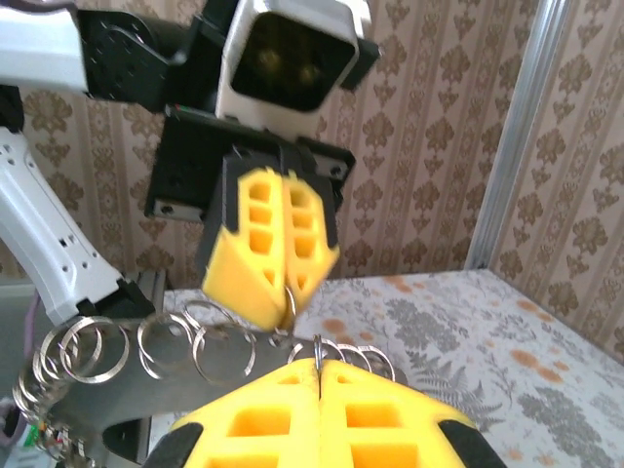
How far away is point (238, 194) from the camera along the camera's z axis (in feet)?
0.499

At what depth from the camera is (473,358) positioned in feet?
1.932

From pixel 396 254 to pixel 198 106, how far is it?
70.2 centimetres

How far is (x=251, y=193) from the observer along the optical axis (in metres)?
0.159

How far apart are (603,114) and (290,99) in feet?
2.429

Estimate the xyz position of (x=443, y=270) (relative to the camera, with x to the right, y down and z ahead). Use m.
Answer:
(0.321, 0.092, 0.952)

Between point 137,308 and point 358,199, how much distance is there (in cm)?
50.7

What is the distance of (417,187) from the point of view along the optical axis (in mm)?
832

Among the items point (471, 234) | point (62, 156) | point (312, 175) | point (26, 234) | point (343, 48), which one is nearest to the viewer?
point (343, 48)

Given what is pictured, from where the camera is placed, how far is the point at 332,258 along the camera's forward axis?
6.25 inches

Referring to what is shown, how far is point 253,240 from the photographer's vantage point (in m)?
0.149

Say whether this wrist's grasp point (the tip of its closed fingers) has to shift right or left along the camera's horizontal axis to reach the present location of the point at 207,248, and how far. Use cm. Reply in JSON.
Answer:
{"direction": "left", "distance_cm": 4.6}

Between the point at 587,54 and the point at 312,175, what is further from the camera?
the point at 587,54

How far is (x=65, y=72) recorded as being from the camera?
26.3cm

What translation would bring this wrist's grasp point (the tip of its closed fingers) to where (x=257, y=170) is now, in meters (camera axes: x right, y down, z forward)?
(-0.026, -0.063, 0.072)

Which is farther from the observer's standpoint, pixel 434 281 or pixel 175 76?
pixel 434 281

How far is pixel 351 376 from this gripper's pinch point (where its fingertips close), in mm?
15

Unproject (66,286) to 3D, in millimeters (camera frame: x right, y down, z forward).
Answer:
(-238, 50, 361)

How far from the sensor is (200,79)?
0.832 ft

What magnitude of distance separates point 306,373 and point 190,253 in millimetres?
700

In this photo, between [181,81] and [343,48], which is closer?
[343,48]

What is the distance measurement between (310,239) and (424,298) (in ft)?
2.069

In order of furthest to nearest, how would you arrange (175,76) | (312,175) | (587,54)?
(587,54)
(175,76)
(312,175)

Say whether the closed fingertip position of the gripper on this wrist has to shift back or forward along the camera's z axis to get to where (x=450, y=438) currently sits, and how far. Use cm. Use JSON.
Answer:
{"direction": "back", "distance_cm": 3.5}

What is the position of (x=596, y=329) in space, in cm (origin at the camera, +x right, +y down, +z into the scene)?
(51.7, 17.5, 69.1)

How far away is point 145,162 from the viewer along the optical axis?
64.9 cm

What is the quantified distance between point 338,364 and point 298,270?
6.4cm
